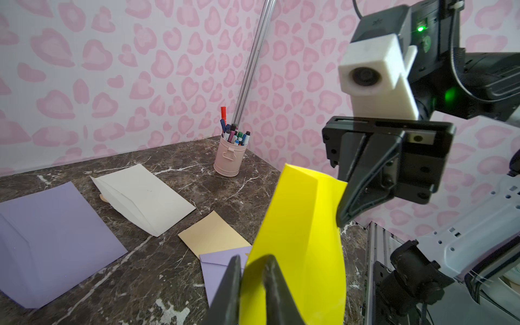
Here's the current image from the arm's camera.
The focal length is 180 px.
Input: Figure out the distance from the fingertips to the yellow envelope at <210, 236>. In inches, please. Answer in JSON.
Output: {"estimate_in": 13.7}
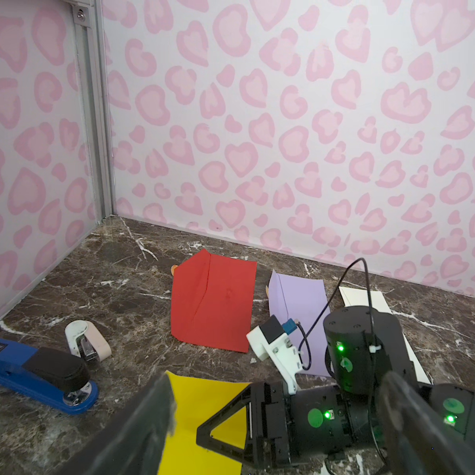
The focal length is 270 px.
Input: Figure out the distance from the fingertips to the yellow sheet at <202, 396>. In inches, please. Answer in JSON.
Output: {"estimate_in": 12.7}
